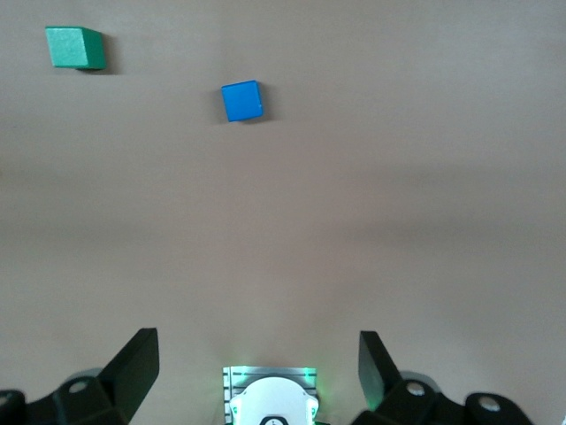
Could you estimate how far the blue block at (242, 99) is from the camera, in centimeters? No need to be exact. Looks like 48 cm.
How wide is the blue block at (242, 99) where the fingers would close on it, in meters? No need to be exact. Just about 0.05 m.
